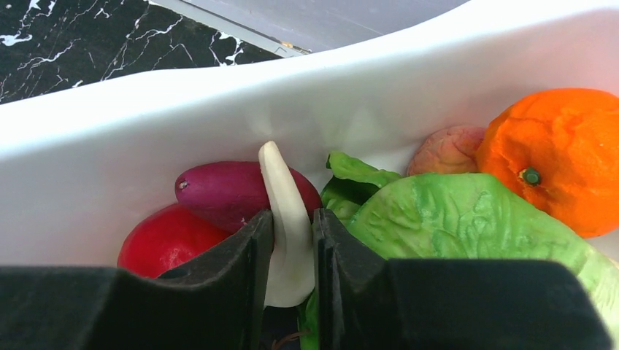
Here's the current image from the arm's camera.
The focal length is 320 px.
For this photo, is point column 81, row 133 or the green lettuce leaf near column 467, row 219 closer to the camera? point column 81, row 133
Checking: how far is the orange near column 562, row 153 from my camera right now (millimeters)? approx. 128 millimeters
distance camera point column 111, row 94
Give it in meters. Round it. approx. 0.10 meters
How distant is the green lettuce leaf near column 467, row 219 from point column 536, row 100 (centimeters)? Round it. approx. 7 centimeters
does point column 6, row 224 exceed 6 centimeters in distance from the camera yes
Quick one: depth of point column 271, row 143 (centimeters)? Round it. approx. 14 centimeters
